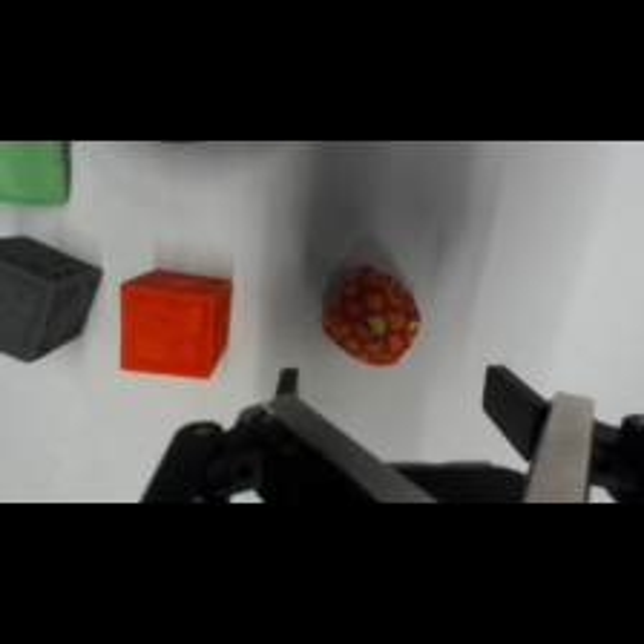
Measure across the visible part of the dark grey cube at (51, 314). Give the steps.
True size ≈ 6.5 cm
Edges: (51, 251), (51, 349)
Size in the image = 349 - 251 = 98 px
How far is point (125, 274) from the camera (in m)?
0.250
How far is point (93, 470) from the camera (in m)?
0.293
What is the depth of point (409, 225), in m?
0.251
